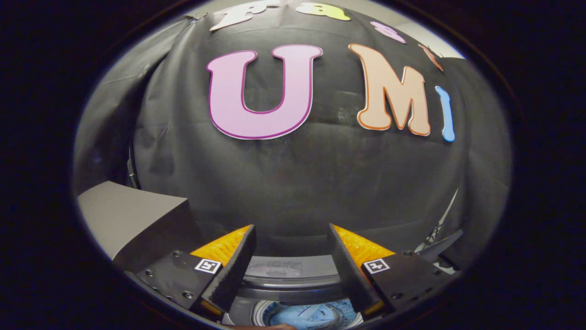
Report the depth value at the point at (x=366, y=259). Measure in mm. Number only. 81
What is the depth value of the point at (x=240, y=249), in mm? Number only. 98
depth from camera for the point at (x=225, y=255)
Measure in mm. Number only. 84
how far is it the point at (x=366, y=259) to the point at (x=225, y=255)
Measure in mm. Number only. 102
